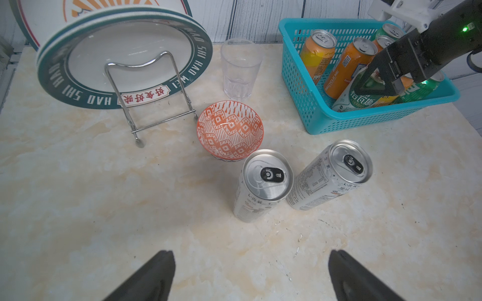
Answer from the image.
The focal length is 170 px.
Query: Because of the white can seen at (339, 170), which side of the frame is the safe lane, left or right?
Result: left
Query: Turned upside down, would this picture show the white can seen at (339, 170) on the gripper's left?
Result: yes
